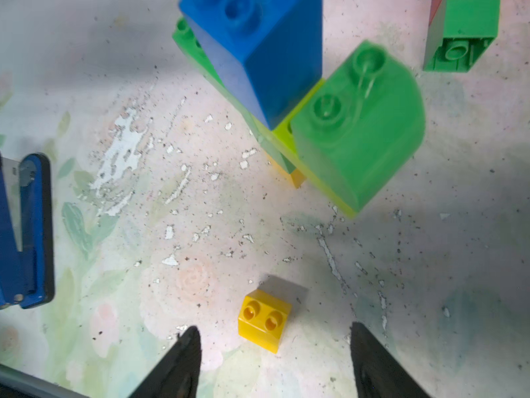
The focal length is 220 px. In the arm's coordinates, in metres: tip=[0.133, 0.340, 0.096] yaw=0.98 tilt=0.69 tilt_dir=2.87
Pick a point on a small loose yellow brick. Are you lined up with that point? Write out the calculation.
Small loose yellow brick: at (265, 319)
Going straight down, the gripper lands at: (298, 296)
Gap right in the picture ≈ -0.019 m
Gap up in the picture ≈ -0.010 m
Picture right, in the arm's axes = (cos(yaw), sin(yaw)) = (cos(0.98), sin(0.98)) = (0.557, 0.830)
Picture up, in the arm's axes = (-sin(yaw), cos(yaw)) = (-0.830, 0.557)
Move = gap right × picture right + gap up × picture up = -0.019 × (0.557, 0.830) + (-0.010) × (-0.830, 0.557) = (-0.002, -0.021) m
Goal = tip + move = (0.133, 0.340) + (-0.002, -0.021) = (0.131, 0.319) m
Distance to move = √((-0.002)² + (-0.021)²) = 0.021 m
Lined up (within 0.02 m)? 0.021 ≥ 0.02, so no
